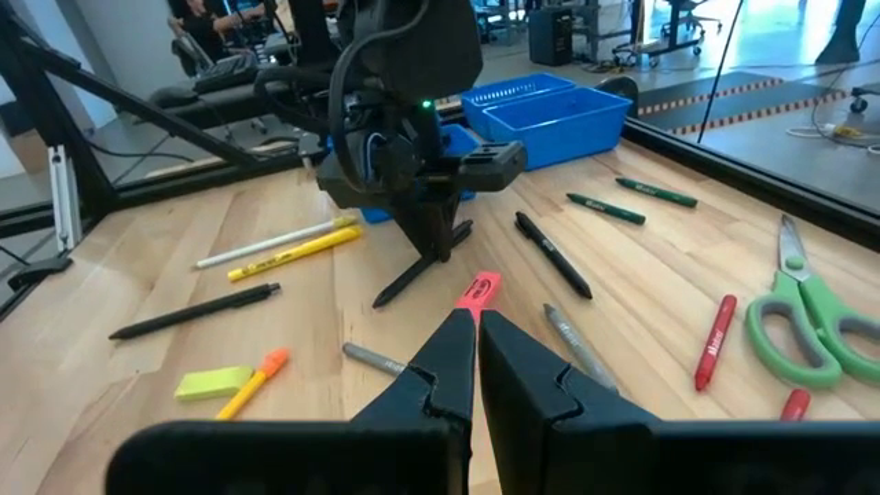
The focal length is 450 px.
Input: How far does the arm still need to advance before the fingertips are even with the green-handled scissors? A rough figure will do. Use a full sentence.
Output: The remaining forward travel before the fingers are even with the green-handled scissors is 162 millimetres.
Input: Is the black pen located at (524, 222) beyond where the jaws end up after a 200 millimetres advance along their pointing direction?
Output: yes
Input: Does reaching the red crayon located at (729, 303) mean moving the hand left or right? Use a full sentence.
Output: Compared with the jaws, the red crayon located at (729, 303) is off to the right.
Input: Should the TCP slide left or right to align with the pink eraser? Use a full sentence.
Output: Relative to the end effector, the pink eraser falls on the right.
Input: What's the camera's distance to the pink eraser? A rough figure will do. Use a full sentence.
Output: The depth of the pink eraser is 340 millimetres.
Input: Test item: indicate whether the green-handled scissors is located left or right of the gripper. Use a full sentence.
Output: To bring the tool in line with the green-handled scissors, nudge it right.
Input: Ignoring left-right and up-down, how far ahead of the fingers along the tool axis is the red crayon located at (729, 303)? A rough figure will do. Use a full sentence.
Output: The remaining forward travel before the fingers are even with the red crayon located at (729, 303) is 166 millimetres.
